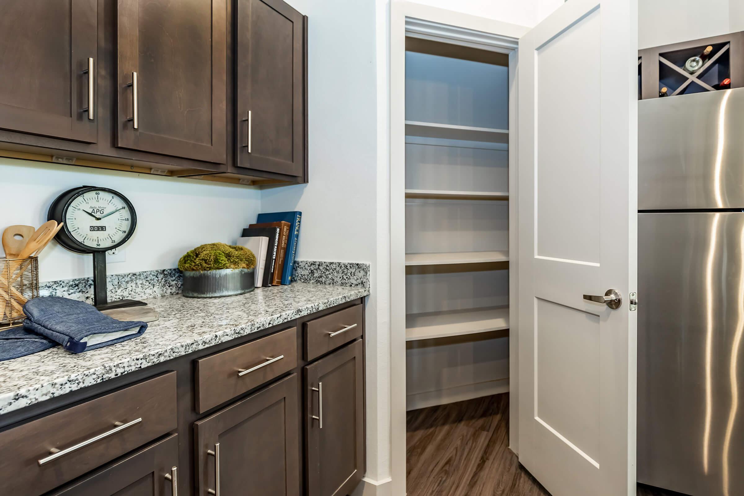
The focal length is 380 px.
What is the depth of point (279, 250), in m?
1.731
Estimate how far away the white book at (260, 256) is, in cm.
169.3
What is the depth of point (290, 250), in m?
1.765
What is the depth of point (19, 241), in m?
1.043
